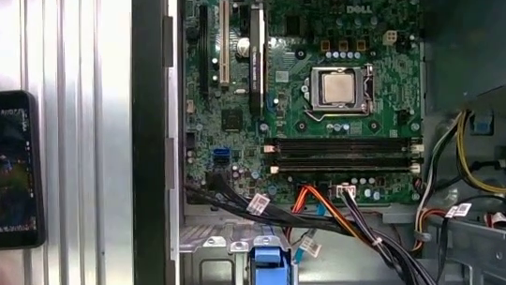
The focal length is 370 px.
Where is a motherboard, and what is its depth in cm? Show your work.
Position in the image: (304, 90)
Edge pixels: (185, 85), (422, 88)
Apparent size = √((422 - 185)² + (88 - 85)²) = 237 px
Real size ≈ 24.6 cm
Depth = focal length × real size / apparent size = 370 × 24.6 / 237 = 38.4 cm
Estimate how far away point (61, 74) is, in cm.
39.8
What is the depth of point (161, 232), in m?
0.23
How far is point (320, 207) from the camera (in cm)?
34.5
